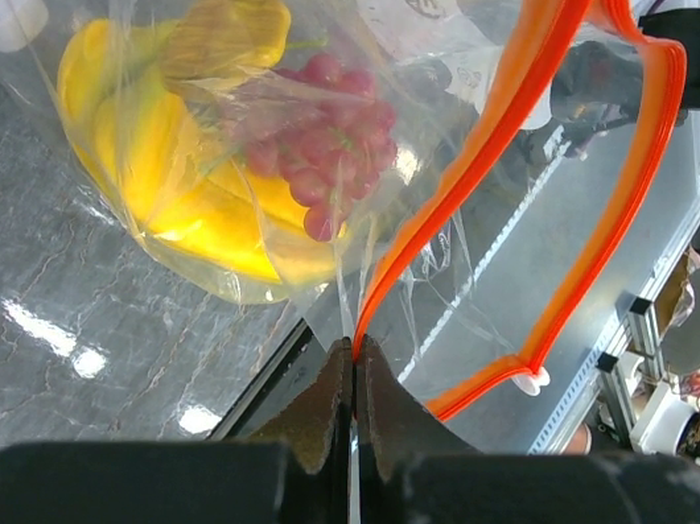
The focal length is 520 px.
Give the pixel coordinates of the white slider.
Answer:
(530, 383)

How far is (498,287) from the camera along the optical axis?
55.0 cm

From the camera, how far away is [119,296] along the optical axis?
0.981 feet

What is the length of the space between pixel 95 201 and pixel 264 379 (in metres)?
0.17

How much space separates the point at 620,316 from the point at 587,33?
1.586 feet

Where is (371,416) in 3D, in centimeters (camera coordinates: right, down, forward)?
(0.4, 2.7, 9.0)

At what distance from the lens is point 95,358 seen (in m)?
0.30

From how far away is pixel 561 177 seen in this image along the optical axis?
57.2 centimetres

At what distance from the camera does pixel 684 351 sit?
1.29 m

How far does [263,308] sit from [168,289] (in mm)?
71

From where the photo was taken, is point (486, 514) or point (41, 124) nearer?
point (486, 514)

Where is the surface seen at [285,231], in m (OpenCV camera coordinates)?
(-0.034, -0.016, 0.274)

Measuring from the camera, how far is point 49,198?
0.26 m

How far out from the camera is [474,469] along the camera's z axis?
3.2 cm

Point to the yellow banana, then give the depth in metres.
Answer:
(176, 164), 0.250 metres

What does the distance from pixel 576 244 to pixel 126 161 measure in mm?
555

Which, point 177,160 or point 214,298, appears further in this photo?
point 214,298

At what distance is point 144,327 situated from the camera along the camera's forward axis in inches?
12.32

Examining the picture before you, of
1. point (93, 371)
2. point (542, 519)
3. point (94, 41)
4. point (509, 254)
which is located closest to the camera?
point (542, 519)
